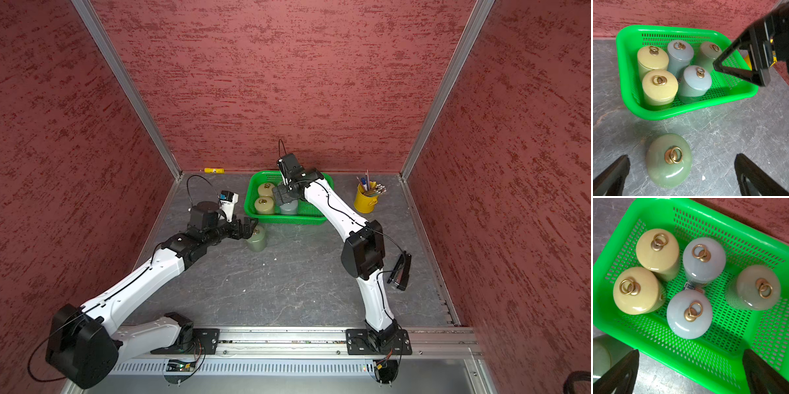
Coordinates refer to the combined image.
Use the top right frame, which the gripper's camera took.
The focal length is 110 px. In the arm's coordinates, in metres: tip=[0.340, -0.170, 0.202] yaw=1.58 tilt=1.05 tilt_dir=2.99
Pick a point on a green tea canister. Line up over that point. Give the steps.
Green tea canister: pixel (668, 160)
Spot straight below the gripper: (665, 164)
Error right in the image ≈ 0.004 m
Error up in the image ≈ 0.006 m
Image right, in the arm's axes = (cos(yaw), sin(yaw)) = (cos(1.58), sin(1.58)) = (-0.009, 1.000)
Image up, in the arm's axes = (-sin(yaw), cos(yaw)) = (-1.000, -0.009)
Move = error right * image right + error up * image up = 0.004 * (-0.009, 1.000) + 0.006 * (-1.000, -0.009) = (-0.006, 0.004) m
New position = tip + move = (0.340, -0.170) + (-0.006, 0.004) = (0.334, -0.166) m
Distance to move = sqrt((-0.006)^2 + 0.004^2) = 0.007 m
Lined up before moving (within 0.02 m)? 0.007 < 0.02, so yes
